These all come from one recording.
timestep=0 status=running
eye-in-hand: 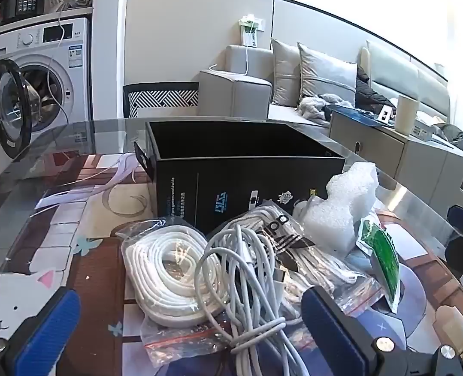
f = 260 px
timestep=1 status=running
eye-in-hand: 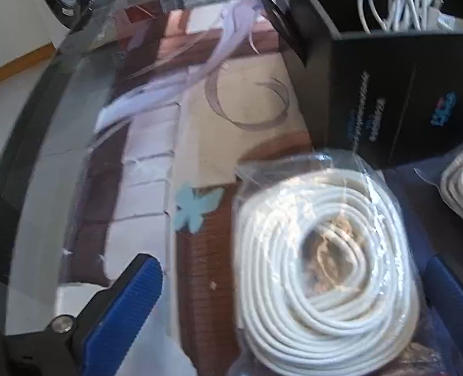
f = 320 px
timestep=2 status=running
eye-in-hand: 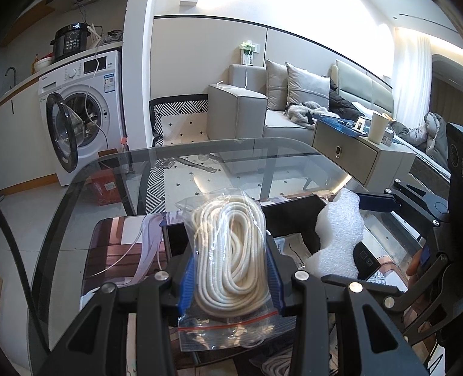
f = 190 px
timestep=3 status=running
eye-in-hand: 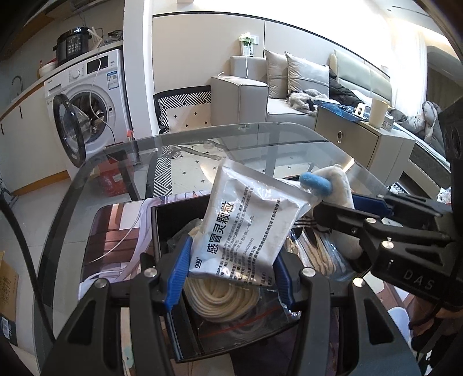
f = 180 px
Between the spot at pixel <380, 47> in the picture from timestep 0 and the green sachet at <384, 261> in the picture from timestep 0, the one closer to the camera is the green sachet at <384, 261> in the picture from timestep 0.
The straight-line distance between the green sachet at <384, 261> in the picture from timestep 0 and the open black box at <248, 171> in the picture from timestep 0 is 131 millimeters.
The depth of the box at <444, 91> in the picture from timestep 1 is 94 millimeters.
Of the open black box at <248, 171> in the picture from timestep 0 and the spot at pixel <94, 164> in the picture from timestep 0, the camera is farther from the spot at pixel <94, 164> in the picture from timestep 0.
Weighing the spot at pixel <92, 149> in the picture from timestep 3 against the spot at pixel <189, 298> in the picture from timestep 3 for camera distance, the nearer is the spot at pixel <189, 298> in the picture from timestep 3.
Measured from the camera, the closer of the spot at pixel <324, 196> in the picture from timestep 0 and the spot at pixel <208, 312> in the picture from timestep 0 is the spot at pixel <208, 312> in the picture from timestep 0.
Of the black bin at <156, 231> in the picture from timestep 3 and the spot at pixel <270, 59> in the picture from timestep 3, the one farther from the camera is the spot at pixel <270, 59> in the picture from timestep 3.
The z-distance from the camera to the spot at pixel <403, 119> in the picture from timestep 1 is 106 millimeters.
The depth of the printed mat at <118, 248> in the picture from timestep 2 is 204 millimeters.
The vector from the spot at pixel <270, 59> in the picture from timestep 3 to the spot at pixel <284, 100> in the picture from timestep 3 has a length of 403 millimeters.
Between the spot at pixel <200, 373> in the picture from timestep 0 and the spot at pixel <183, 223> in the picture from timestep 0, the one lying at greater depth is the spot at pixel <183, 223> in the picture from timestep 0.
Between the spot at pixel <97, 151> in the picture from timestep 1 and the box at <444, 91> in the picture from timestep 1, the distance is 185 millimeters.
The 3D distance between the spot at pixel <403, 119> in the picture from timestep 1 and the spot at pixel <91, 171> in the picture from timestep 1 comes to 166 millimeters.
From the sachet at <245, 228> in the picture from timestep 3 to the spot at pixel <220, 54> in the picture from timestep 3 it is 1699 millimeters.
